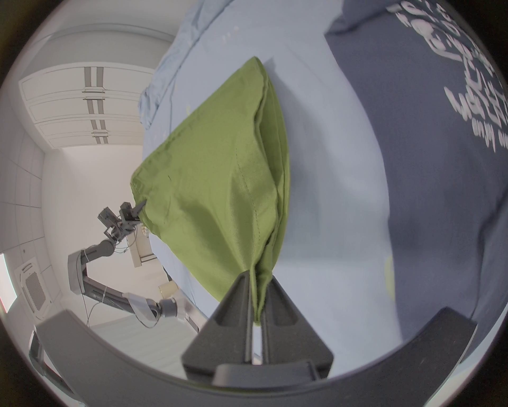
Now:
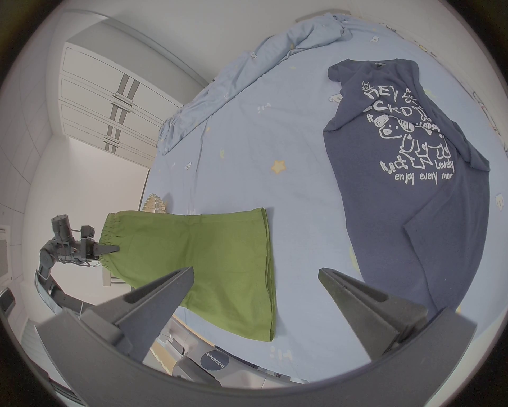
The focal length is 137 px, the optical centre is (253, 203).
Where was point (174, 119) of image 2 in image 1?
[149, 88]
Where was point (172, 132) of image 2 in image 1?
[149, 102]
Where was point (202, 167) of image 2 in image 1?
hidden
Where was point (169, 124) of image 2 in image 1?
[146, 95]
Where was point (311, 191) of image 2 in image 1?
[313, 141]
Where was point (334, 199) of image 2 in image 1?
[359, 157]
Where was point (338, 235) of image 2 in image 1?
[365, 233]
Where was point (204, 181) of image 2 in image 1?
hidden
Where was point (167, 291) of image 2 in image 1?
on the gripper
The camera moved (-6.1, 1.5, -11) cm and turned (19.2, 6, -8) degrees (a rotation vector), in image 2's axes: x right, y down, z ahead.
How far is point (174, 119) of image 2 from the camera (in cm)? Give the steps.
Same point in image 1: (149, 88)
Lens distortion: too large to triangulate
Estimated depth ≈ 88.7 cm
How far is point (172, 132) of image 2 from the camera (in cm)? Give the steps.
Same point in image 1: (149, 102)
Lens distortion: too large to triangulate
Estimated depth ≈ 84.5 cm
